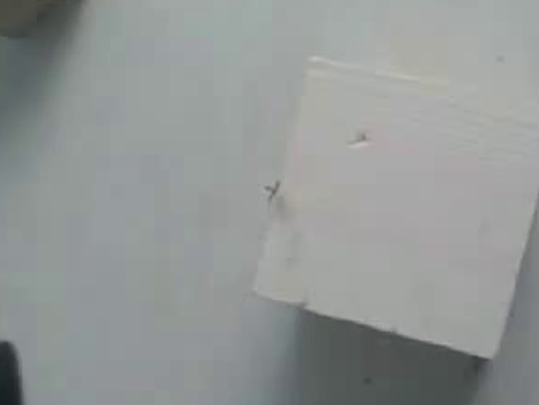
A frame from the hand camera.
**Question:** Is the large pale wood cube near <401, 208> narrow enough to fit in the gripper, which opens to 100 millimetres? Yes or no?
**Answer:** yes

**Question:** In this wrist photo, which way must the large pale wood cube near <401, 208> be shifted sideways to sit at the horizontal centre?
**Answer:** left

